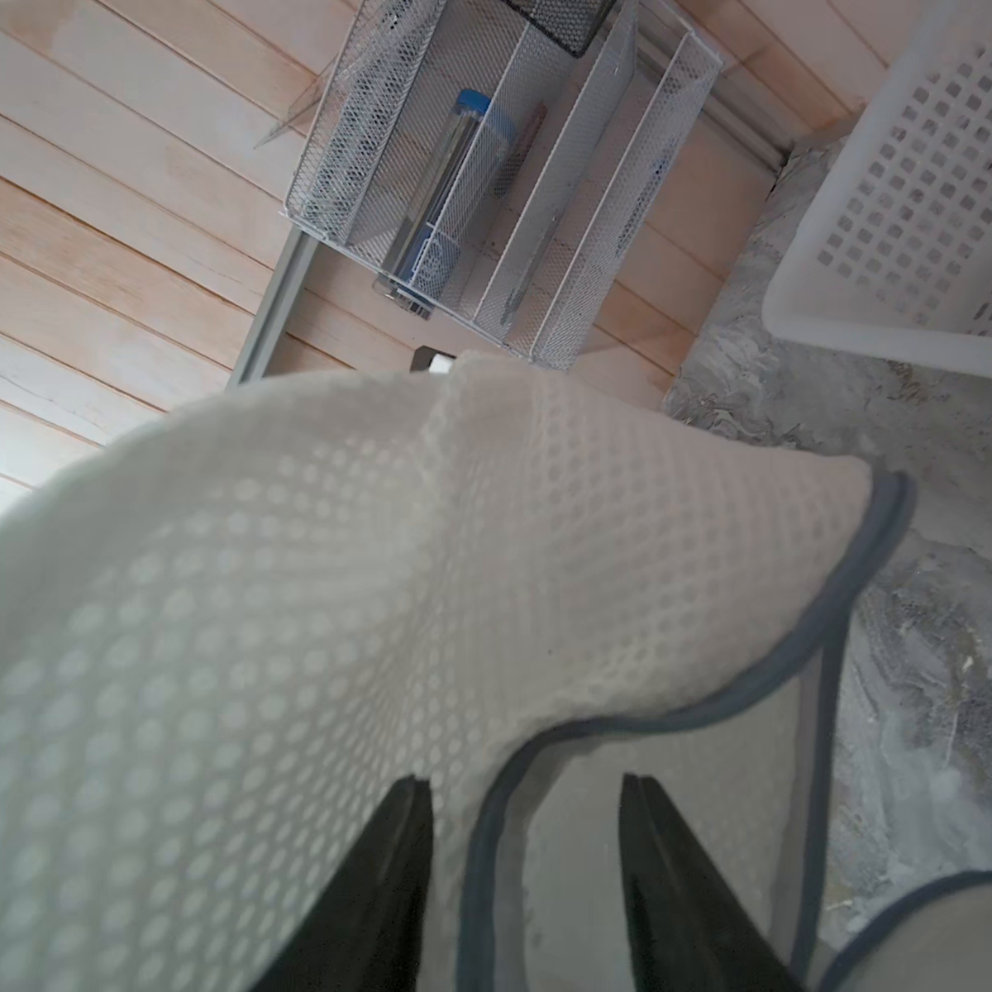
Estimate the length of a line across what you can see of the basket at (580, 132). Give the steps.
Actual span ≈ 33.2 cm
Edges: (338, 60), (646, 210)
Apparent span = sqrt((646 - 338)^2 + (210 - 60)^2) = 343 px
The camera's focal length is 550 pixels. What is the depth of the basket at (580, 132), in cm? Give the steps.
Distance = focal length * actual span / apparent span = 550 * 33.2 / 343 = 53.2 cm
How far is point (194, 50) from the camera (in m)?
0.565
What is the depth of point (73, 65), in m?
0.551
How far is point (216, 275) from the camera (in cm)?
62.4
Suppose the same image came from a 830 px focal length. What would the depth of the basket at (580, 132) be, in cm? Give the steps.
Distance = focal length * actual span / apparent span = 830 * 33.2 / 343 = 80.3 cm
